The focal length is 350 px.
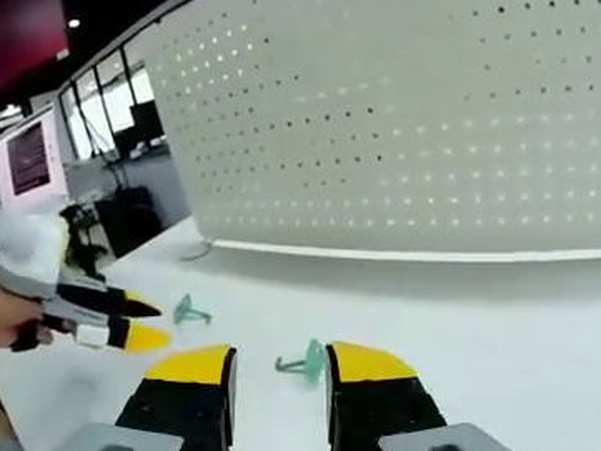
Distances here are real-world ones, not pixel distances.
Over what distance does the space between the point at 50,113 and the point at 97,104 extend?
5.369 meters

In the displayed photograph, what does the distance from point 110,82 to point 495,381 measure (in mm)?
6021

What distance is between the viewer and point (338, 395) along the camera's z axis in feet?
0.266

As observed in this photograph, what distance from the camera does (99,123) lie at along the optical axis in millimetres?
5015

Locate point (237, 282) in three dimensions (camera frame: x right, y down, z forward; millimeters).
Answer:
(-83, 76, 460)

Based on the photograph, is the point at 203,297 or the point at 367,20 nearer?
the point at 367,20

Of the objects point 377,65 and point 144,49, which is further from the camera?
point 144,49

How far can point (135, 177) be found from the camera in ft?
8.255

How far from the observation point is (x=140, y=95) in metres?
4.652

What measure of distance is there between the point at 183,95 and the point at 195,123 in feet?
0.153

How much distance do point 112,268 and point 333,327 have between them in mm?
461

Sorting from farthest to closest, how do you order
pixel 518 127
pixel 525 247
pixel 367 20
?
pixel 525 247
pixel 367 20
pixel 518 127

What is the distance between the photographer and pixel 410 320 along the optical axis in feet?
1.033

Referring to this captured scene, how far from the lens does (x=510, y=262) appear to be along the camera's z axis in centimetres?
33.8

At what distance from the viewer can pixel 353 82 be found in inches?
13.43

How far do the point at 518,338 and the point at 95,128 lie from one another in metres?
6.267

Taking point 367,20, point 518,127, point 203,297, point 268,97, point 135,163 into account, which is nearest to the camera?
point 518,127

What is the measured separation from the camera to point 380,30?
29.9cm

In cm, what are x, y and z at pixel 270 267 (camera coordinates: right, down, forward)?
(-4.0, 5.7, 47.7)

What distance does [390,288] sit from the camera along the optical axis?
1.206ft

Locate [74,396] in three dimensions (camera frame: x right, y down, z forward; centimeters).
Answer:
(-23.5, 19.4, 28.8)

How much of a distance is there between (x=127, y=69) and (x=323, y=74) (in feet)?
17.815

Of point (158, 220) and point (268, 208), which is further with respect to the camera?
point (158, 220)
